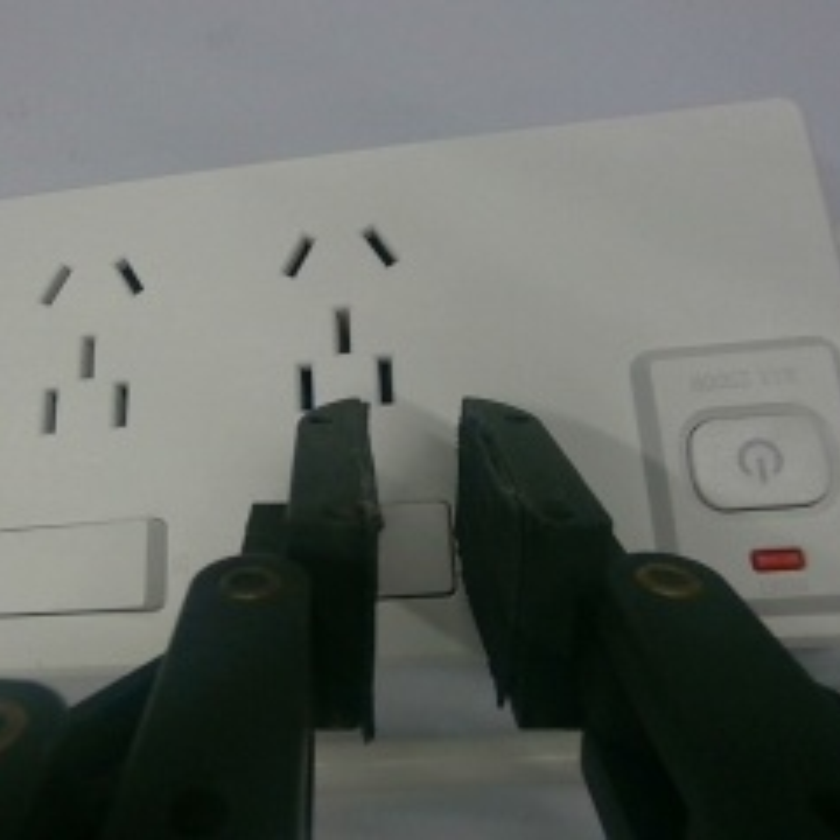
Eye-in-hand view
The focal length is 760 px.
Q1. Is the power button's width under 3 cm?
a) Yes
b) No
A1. a

